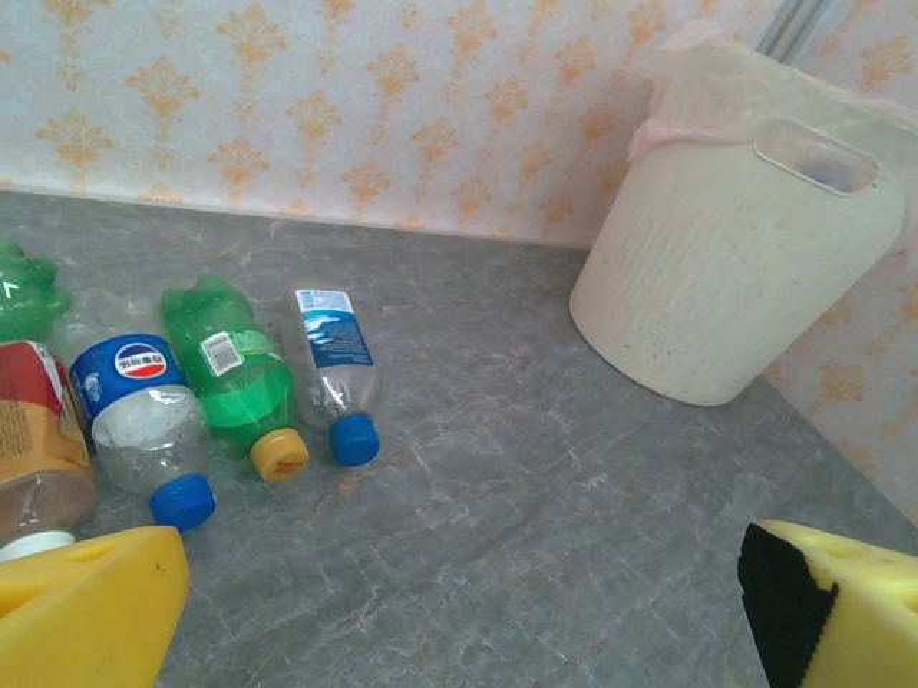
> Quick one, camera's view: which side of the yellow cap at column 278, row 455 is closer to the gripper, left or right?
right
> Which way should the wrist camera pan, left or right, to push the yellow cap at column 278, row 455 out of the image soonest?
right
